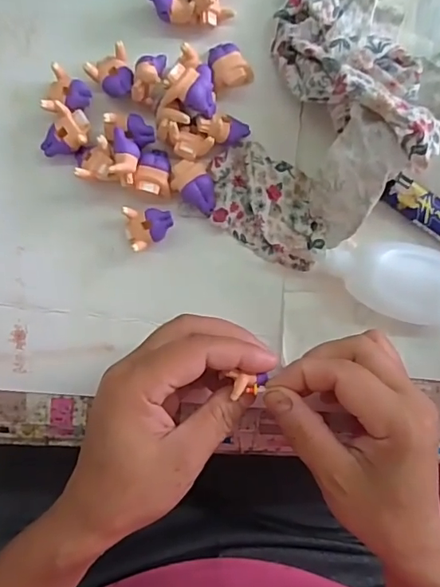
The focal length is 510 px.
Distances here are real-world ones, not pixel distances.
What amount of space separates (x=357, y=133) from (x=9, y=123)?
0.207m

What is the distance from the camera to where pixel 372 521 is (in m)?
0.250

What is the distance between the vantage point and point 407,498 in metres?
0.246

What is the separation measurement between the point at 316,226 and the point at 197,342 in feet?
0.366

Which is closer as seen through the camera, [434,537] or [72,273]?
[434,537]

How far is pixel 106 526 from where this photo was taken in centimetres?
24.2

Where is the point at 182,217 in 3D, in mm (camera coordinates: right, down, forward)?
(-23, -46, 319)

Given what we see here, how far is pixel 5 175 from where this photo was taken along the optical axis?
0.319m

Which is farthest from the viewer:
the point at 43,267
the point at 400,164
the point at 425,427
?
the point at 43,267

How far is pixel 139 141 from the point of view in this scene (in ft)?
1.011

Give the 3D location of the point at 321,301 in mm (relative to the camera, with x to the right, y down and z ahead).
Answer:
(64, 5, 322)

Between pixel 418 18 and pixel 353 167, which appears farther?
pixel 418 18

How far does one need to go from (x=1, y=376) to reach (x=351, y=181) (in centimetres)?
23.8

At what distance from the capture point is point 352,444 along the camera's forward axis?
0.261 meters

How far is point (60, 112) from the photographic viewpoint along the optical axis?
308 mm

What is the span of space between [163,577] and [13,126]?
322mm

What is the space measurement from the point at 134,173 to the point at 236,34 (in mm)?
107

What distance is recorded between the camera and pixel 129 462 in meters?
0.242

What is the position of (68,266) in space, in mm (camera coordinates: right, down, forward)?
(-94, -16, 317)

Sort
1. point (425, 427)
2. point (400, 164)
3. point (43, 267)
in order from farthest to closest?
point (43, 267), point (400, 164), point (425, 427)

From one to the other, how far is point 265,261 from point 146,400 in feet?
0.397

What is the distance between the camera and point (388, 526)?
24.8 centimetres
